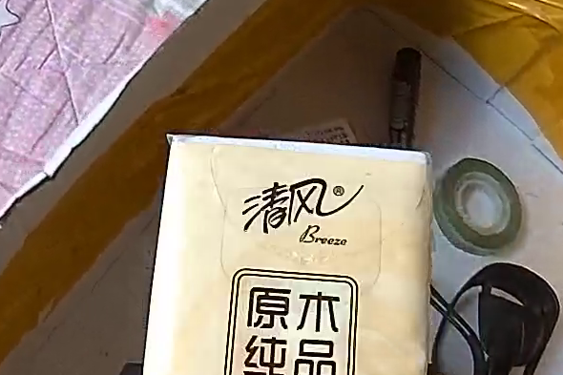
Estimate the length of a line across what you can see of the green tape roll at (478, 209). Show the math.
True size ≈ 4.9 cm
Edge pixels: (450, 167), (504, 248)
Size in the image = √((504 − 450)² + (248 − 167)²) = 97 px
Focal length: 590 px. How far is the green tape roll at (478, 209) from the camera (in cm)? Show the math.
Depth = focal length × true size ÷ size in the image = 590 × 4.9 ÷ 97 = 29.8 cm
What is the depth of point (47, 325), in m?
0.21
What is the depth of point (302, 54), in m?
0.28
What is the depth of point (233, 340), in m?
0.10
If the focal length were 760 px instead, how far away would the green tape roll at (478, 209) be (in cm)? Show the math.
Depth = focal length × true size ÷ size in the image = 760 × 4.9 ÷ 97 = 38.4 cm
